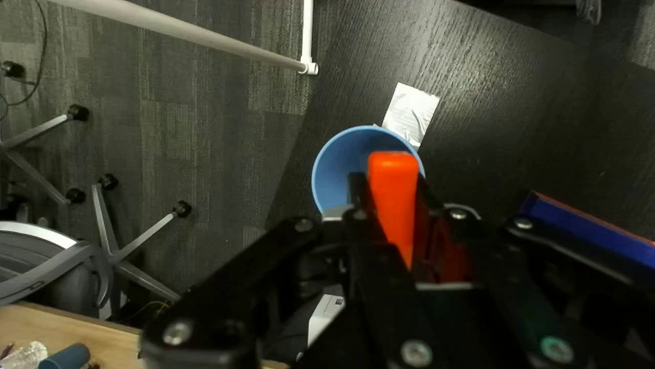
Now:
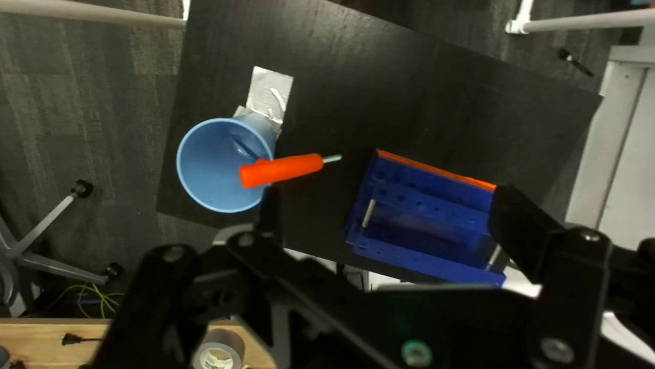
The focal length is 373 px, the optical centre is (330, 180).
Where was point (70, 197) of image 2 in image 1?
[171, 215]
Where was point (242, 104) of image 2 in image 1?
[378, 123]
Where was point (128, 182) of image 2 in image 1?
[222, 209]
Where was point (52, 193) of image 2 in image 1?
[156, 209]
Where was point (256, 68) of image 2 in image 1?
[399, 85]
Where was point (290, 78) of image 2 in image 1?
[436, 98]
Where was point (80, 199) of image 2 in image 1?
[178, 218]
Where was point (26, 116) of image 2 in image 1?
[151, 137]
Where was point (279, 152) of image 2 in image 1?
hidden
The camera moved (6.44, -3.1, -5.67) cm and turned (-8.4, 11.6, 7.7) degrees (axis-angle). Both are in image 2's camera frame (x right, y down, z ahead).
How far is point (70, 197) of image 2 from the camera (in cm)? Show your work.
In image 1: (171, 215)
Lens distortion: small
Without the rotation = (171, 215) rotated by (8.4, -11.6, -7.7) degrees = (77, 190)
Shift in x = 77 - 70 = 7 px, too small to triangulate
Estimated depth ~ 152.3 cm
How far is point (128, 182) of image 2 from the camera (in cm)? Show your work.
In image 1: (222, 209)
Lens distortion: small
Without the rotation = (222, 209) rotated by (8.4, -11.6, -7.7) degrees = (136, 175)
Shift in x = 136 - 128 = 8 px, too small to triangulate
Estimated depth ~ 157.7 cm
